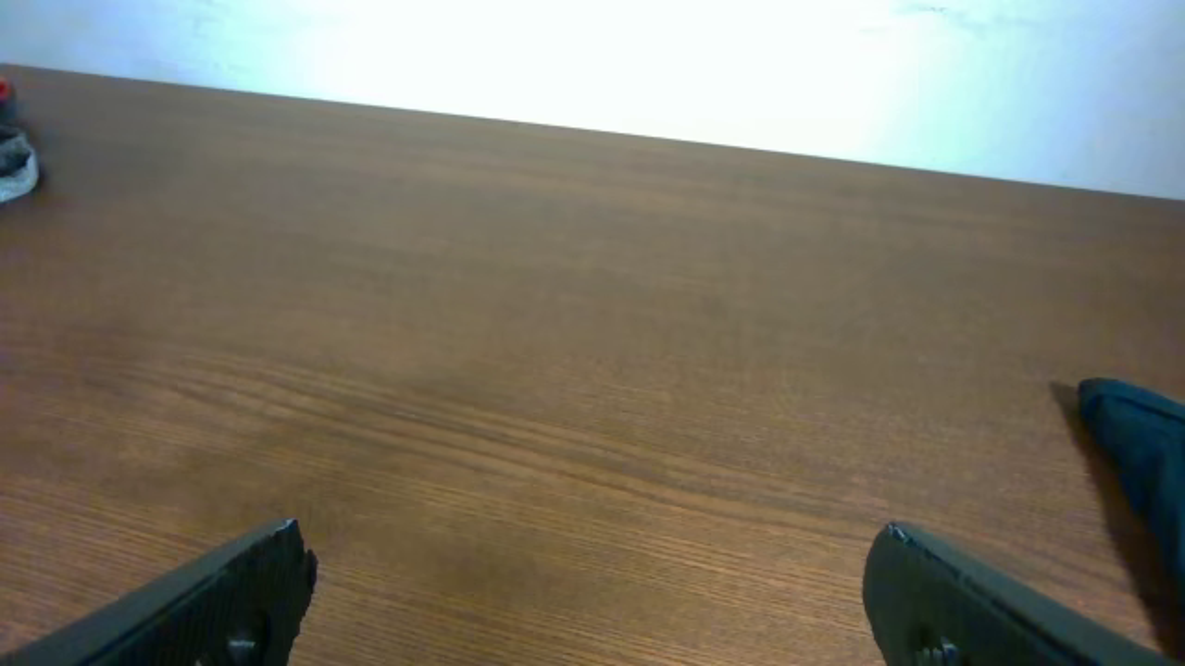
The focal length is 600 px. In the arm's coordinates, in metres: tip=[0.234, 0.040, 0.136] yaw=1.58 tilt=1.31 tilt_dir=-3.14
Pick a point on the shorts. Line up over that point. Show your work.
Shorts: pixel (1139, 435)
Going straight down, the gripper lands: below the image
Gap right in the image ≈ 0.278 m
Gap up in the image ≈ 0.148 m
Image right, in the arm's axes = (cos(yaw), sin(yaw)) = (cos(1.58), sin(1.58)) = (-0.009, 1.000)
Image up, in the arm's axes = (-sin(yaw), cos(yaw)) = (-1.000, -0.009)
Move = gap right × image right + gap up × image up = 0.278 × (-0.009, 1.000) + 0.148 × (-1.000, -0.009) = (-0.151, 0.277) m
Target = tip + move = (0.234, 0.040) + (-0.151, 0.277) = (0.083, 0.317) m
Length of the move = √((-0.151)² + 0.277²) = 0.315 m
Lined up to begin with (within 0.02 m)? 0.315 ≥ 0.02, so no
